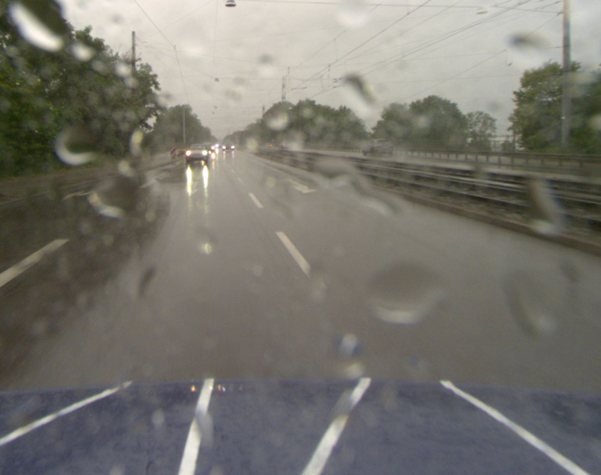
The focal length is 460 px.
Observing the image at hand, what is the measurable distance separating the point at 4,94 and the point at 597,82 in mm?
37652

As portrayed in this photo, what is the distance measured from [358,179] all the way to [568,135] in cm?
2411

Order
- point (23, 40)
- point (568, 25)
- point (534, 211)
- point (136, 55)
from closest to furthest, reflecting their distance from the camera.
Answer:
point (534, 211)
point (23, 40)
point (568, 25)
point (136, 55)

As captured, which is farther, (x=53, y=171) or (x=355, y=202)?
(x=53, y=171)

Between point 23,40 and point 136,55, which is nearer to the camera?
point 23,40

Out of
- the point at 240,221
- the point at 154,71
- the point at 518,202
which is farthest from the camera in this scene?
the point at 154,71

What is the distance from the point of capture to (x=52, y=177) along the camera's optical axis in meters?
19.4

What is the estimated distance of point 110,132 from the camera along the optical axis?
30.7 m

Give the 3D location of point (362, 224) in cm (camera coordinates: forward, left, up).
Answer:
(926, -104, 30)

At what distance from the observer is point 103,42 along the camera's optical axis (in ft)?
94.7

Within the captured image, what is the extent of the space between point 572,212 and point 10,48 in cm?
2731

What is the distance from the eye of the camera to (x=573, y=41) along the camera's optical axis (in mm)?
32579

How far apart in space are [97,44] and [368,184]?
23972mm

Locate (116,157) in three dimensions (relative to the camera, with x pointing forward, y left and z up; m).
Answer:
(32.80, 14.19, 5.88)

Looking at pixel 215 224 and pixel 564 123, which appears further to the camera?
pixel 564 123

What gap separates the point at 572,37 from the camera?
32511 mm

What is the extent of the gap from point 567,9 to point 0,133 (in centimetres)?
3540

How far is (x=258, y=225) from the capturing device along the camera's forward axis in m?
9.12

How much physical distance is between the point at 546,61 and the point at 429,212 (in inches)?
1481

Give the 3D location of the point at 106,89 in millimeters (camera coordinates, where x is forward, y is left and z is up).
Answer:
(28461, 13274, 9859)

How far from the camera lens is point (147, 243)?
302 inches

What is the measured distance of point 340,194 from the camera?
45.1ft

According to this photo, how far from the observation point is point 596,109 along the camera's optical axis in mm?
32517
